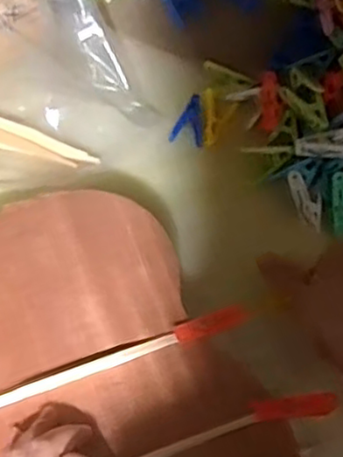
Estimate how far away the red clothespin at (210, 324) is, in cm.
47.8
